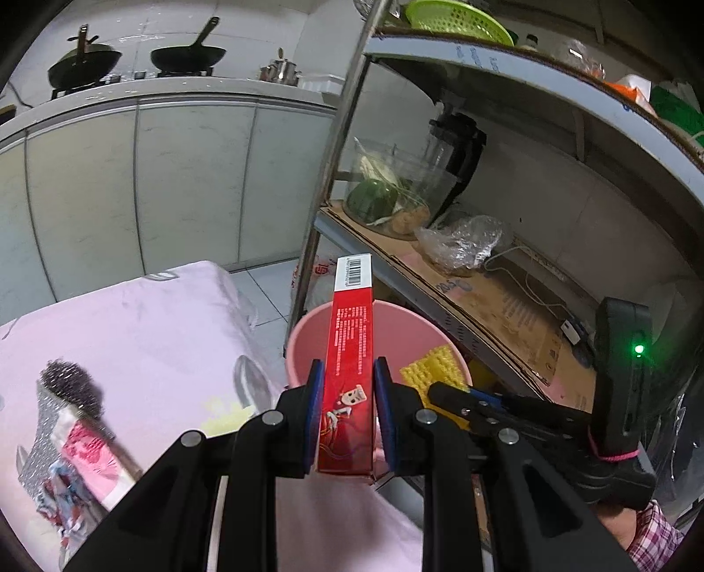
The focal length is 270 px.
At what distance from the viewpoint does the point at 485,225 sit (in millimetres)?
414

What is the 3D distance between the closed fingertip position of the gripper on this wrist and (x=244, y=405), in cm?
14.4

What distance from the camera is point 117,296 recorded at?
0.246 metres

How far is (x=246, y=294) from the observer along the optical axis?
1.046 m

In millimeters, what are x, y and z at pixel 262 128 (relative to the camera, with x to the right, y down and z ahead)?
(-300, -585, 762)

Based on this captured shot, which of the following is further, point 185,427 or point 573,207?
point 573,207

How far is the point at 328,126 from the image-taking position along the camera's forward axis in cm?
92.0

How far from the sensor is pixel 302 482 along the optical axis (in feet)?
0.581

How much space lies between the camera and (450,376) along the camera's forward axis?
0.192 m

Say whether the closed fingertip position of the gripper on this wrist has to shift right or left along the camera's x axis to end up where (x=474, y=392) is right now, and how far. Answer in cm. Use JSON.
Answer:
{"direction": "right", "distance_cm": 9.5}

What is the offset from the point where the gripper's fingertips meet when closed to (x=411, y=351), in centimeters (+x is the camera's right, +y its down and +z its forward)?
(9.3, 4.5, 26.7)

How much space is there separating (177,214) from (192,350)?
2.451ft

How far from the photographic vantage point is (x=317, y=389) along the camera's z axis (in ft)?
0.327

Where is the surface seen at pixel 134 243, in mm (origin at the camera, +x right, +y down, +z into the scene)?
(-730, -188, 690)

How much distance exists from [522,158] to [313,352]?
701 mm

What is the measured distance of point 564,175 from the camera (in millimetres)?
471

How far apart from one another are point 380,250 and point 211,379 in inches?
13.42

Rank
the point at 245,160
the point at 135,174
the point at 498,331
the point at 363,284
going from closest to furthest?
the point at 363,284, the point at 498,331, the point at 135,174, the point at 245,160

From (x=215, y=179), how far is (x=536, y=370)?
99.9cm

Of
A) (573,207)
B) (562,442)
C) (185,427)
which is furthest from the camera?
(573,207)

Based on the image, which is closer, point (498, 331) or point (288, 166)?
point (498, 331)

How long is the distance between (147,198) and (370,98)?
0.863 m

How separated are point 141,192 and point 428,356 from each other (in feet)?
2.965

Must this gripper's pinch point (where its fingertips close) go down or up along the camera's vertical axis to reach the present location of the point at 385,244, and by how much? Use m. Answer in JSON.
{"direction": "up", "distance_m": 0.134}

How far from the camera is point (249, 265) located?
1136 millimetres

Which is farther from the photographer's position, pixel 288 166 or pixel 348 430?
pixel 288 166

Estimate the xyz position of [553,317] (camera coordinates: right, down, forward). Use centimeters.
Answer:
(42.9, 3.8, 45.4)
